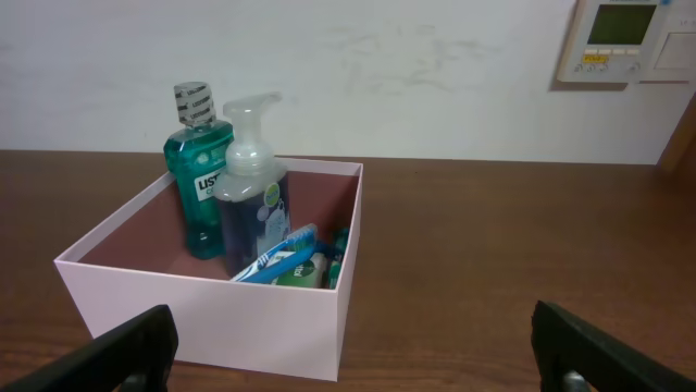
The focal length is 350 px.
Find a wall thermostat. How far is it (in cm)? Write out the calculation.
Pixel: (625, 43)
Edges: (567, 41), (657, 41)
Size in the image = 657 - 567 = 90 px
True size: about 13.3 cm
Distance from the camera = focal length * true size / size in the image = 350 * 13.3 / 90 = 51.7 cm
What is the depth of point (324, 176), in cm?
38.8
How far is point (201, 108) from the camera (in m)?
0.328
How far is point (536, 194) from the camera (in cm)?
51.9
